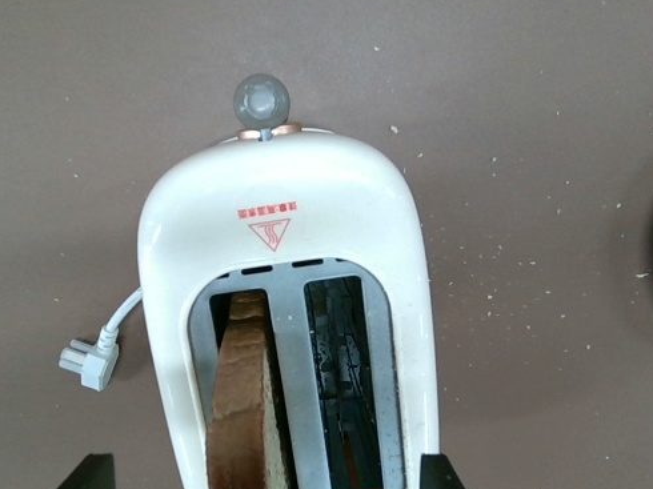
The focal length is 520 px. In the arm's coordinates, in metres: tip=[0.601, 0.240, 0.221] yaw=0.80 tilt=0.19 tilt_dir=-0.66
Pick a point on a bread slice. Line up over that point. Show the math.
Bread slice: at (251, 444)
Spot straight below the gripper: (270, 433)
Offset right in the image: about -0.006 m
Offset up in the image: about -0.001 m
Image right, in the arm's axes = (cos(yaw), sin(yaw)) = (cos(0.80), sin(0.80)) = (0.697, 0.717)
Image up, in the arm's axes = (-sin(yaw), cos(yaw)) = (-0.717, 0.697)
Move = offset right * image right + offset up * image up = -0.006 * (0.697, 0.717) + (-0.001) * (-0.717, 0.697) = (-0.003, -0.005) m
Target = tip + move = (0.601, 0.240) + (-0.003, -0.005) = (0.598, 0.235) m
Length of the move = sqrt((-0.003)^2 + (-0.005)^2) = 0.006 m
Already lined up (within 0.02 m)? 0.006 < 0.02, so yes
